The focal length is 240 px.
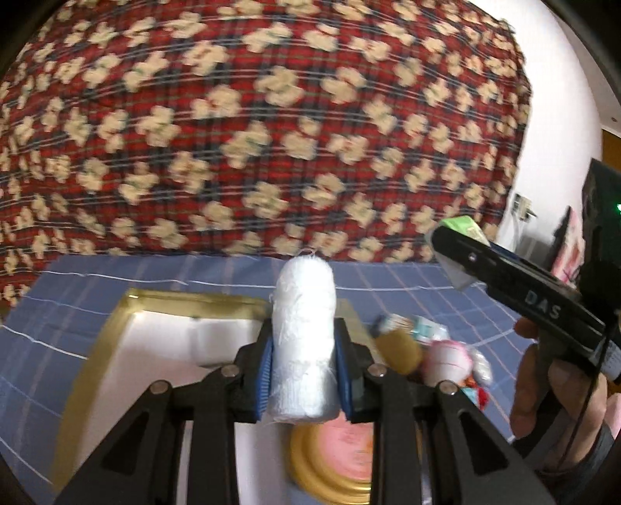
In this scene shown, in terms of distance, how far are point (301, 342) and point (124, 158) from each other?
1.380 feet

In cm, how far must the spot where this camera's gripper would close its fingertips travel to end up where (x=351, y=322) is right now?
15.3

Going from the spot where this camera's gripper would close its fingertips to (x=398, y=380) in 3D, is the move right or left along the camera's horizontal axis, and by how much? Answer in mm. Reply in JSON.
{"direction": "right", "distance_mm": 33}

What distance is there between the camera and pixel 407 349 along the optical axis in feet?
0.843

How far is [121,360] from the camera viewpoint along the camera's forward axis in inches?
7.89

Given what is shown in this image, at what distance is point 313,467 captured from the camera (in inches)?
4.96

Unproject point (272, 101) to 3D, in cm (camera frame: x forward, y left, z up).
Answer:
(31.0, 4.9, 26.0)

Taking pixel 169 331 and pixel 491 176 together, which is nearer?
pixel 169 331

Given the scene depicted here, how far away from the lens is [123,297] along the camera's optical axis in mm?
238

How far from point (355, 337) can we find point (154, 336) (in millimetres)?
245

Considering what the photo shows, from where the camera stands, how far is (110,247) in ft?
1.261

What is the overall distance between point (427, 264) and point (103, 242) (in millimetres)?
799

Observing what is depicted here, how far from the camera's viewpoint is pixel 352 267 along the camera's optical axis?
1.670 feet

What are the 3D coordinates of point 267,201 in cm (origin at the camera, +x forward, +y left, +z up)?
(41.1, 6.5, 11.5)

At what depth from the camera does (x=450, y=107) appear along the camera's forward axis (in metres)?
0.379

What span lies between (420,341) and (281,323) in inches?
10.54

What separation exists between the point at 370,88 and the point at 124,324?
53.6cm

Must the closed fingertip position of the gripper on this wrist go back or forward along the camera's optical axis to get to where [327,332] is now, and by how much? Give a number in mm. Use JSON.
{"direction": "back", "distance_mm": 31}

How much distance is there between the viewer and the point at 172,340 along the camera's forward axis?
250 millimetres

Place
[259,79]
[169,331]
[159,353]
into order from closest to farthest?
[159,353]
[169,331]
[259,79]

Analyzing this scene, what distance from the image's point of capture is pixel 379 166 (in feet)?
1.392

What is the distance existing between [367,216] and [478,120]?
41.6 cm

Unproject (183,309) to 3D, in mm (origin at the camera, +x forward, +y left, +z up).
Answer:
(284, 160, -58)

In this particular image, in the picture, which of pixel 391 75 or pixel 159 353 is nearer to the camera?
pixel 159 353

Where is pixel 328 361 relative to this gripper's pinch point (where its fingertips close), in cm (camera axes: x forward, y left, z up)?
(-4.1, -1.0, -0.4)

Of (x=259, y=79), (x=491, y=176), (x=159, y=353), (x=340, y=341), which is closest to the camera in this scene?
(x=340, y=341)

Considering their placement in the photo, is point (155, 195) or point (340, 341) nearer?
point (340, 341)
